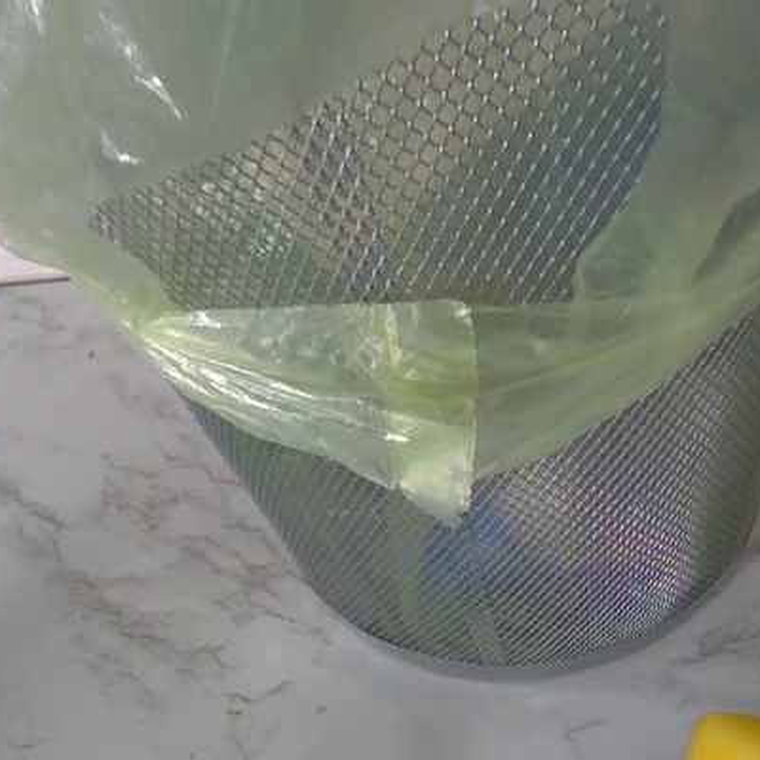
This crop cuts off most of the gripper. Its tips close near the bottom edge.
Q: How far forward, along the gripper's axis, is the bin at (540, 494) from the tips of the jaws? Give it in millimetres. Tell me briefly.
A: 102 millimetres along the approach axis.
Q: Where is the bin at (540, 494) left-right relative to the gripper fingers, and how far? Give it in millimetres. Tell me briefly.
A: Probably 57 millimetres to the right.
